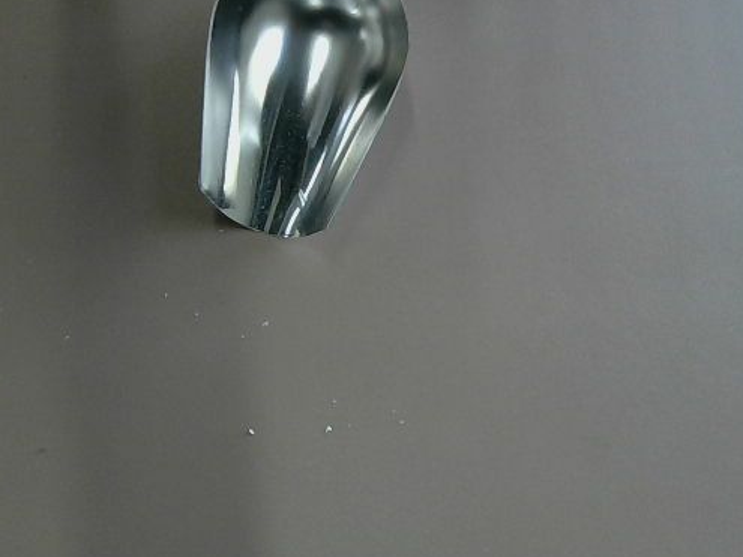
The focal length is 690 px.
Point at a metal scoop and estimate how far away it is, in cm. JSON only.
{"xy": [308, 32], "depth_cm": 35.0}
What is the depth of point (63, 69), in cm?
37.0
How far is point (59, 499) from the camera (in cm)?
35.2
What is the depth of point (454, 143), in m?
0.378
